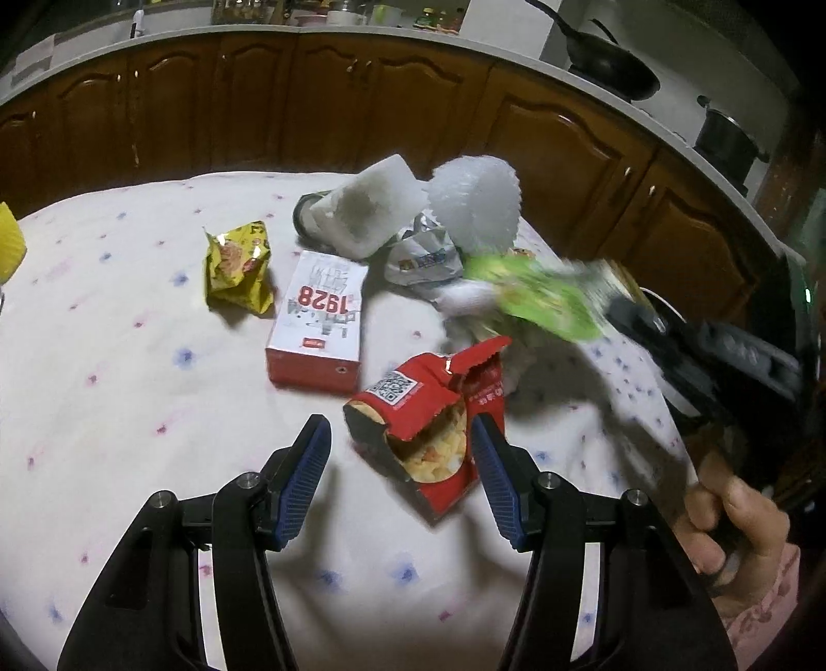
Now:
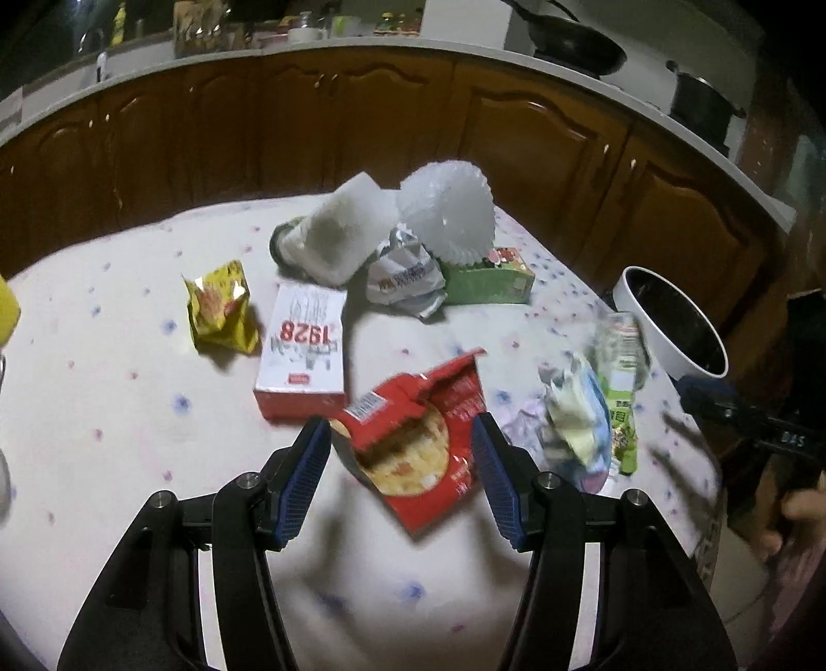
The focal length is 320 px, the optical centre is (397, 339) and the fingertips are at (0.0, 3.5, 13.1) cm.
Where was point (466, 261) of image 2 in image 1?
[486, 255]
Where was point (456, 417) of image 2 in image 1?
[476, 401]
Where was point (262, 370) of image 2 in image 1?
[276, 330]
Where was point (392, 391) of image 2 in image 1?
[418, 372]
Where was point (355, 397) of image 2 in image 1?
[368, 370]
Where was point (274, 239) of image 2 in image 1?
[299, 208]
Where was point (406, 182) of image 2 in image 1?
[440, 170]
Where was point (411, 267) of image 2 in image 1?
[434, 251]
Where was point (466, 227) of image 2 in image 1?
[492, 222]
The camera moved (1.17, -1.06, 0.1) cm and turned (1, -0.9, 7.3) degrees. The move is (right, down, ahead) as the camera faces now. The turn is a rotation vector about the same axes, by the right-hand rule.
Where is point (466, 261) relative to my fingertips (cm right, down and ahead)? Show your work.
Match in image 1: (486, 255)
Lens distortion: too large to triangulate
Depth ≈ 23.9 cm
Right of the camera ≈ 5.3 cm
Down from the camera ≈ -6.0 cm
Offset = (right, down, depth) - fingertips = (5.3, -6.0, 23.9) - (0.0, 3.5, 13.1) = (5.3, -9.5, 10.8) cm
Between the fingers? no
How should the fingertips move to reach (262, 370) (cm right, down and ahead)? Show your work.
Match in image 1: (276, 330)
Lens distortion: too large to triangulate
Depth ≈ 15.8 cm
Right of the camera ≈ -7.2 cm
Down from the camera ≈ 1.7 cm
Offset = (right, down, depth) - fingertips = (-7.2, 1.7, 15.8) - (0.0, 3.5, 13.1) = (-7.2, -1.8, 2.7) cm
Between the fingers? no
